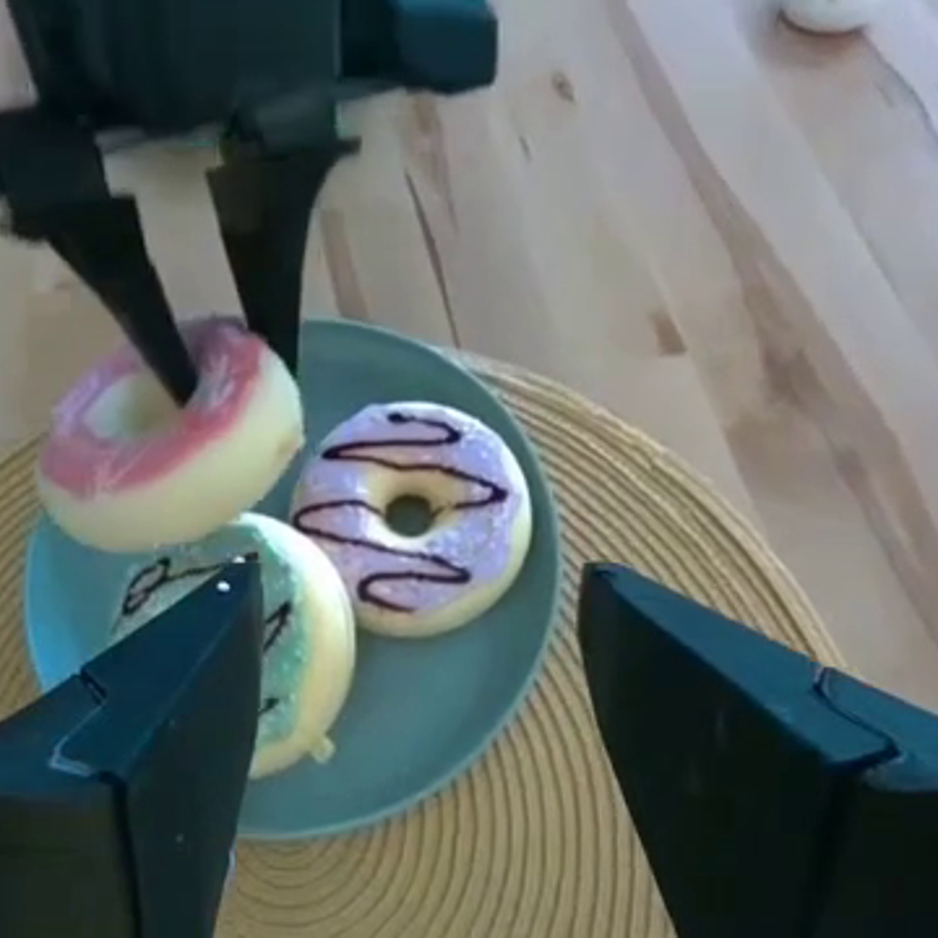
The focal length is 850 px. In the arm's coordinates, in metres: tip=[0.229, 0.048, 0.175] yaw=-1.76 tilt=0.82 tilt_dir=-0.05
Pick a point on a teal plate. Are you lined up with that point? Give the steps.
Teal plate: pixel (441, 689)
Where the gripper would land if lowered straight down: (477, 772)
Offset right in the picture ≈ -0.010 m
Offset up in the picture ≈ 0.026 m
Picture right, in the arm's axes = (cos(yaw), sin(yaw)) = (cos(-1.76), sin(-1.76)) = (-0.188, -0.982)
Picture up, in the arm's axes = (-sin(yaw), cos(yaw)) = (0.982, -0.188)
Move = offset right × picture right + offset up × picture up = -0.010 × (-0.188, -0.982) + 0.026 × (0.982, -0.188) = (0.027, 0.005) m
New position = tip + move = (0.229, 0.048) + (0.027, 0.005) = (0.256, 0.053) m
Distance to move = √(0.027² + 0.005²) = 0.027 m
Lined up (within 0.02 m)? 0.027 ≥ 0.02, so no
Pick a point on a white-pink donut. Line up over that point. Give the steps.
White-pink donut: pixel (157, 467)
Where the gripper would land if lowered straight down: (477, 772)
Offset right in the picture ≈ -0.075 m
Offset up in the picture ≈ 0.064 m
Picture right, in the arm's axes = (cos(yaw), sin(yaw)) = (cos(-1.76), sin(-1.76)) = (-0.188, -0.982)
Picture up, in the arm's axes = (-sin(yaw), cos(yaw)) = (0.982, -0.188)
Move = offset right × picture right + offset up × picture up = -0.075 × (-0.188, -0.982) + 0.064 × (0.982, -0.188) = (0.077, 0.062) m
New position = tip + move = (0.229, 0.048) + (0.077, 0.062) = (0.306, 0.110) m
Distance to move = √(0.077² + 0.062²) = 0.099 m
Already lined up (within 0.02 m)? 0.099 ≥ 0.02, so no
